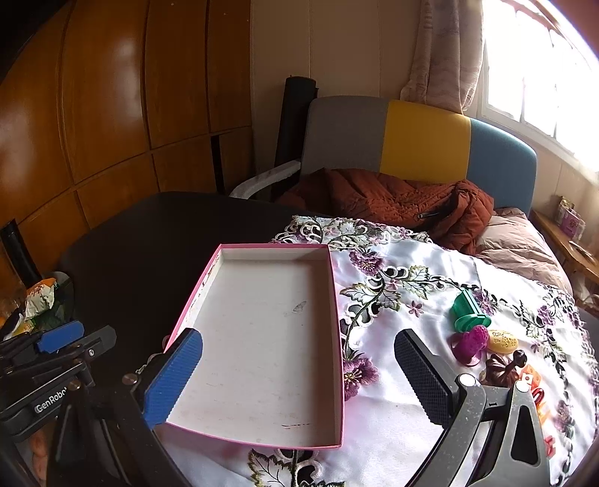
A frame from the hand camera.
- Depth of the spot at pixel 196,108 from the viewer?
(A) 194.0 centimeters
(B) 89.6 centimeters
(C) 420.0 centimeters
- B
- Determine whether the spot at pixel 254,274 is positioned at a distance of less than 20 centimeters from the camera.
(A) Yes
(B) No
- B
- What's the camera's distance to the spot at pixel 236,144?
(A) 125.2 centimeters
(B) 79.1 centimeters
- A
